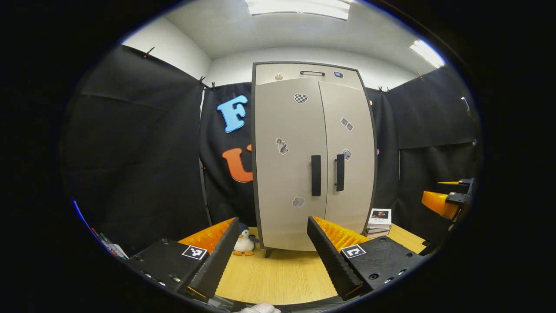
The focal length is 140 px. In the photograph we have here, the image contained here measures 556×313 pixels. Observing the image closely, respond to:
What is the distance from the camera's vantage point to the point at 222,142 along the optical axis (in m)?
1.056

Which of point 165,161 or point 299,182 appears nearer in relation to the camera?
point 299,182

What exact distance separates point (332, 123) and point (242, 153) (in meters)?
0.804

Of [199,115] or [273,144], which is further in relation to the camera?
[199,115]

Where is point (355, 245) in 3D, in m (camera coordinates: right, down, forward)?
(0.054, 0.070, 0.068)

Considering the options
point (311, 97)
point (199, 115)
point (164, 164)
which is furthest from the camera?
point (199, 115)

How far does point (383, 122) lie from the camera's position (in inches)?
37.96

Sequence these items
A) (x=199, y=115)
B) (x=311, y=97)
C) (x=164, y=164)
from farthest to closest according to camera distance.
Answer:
(x=199, y=115) > (x=164, y=164) > (x=311, y=97)

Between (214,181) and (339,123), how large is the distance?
3.345 feet

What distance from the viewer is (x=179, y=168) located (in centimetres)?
80.0

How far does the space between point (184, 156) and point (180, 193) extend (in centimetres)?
30.7

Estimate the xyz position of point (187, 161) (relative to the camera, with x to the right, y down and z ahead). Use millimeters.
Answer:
(-678, 22, 881)

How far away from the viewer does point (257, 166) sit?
0.476 metres

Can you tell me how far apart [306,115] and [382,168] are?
3.132ft

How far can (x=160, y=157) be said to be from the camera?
0.652m

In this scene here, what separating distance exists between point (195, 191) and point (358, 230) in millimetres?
1121

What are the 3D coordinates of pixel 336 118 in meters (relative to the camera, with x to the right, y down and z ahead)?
(0.202, -0.158, 0.437)

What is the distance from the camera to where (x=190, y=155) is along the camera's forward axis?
900 mm

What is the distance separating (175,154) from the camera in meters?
0.770

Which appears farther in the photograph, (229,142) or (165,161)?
(229,142)

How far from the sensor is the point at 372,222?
61.3 cm

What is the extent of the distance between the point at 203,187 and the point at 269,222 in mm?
832

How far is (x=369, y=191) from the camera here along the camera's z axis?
480mm
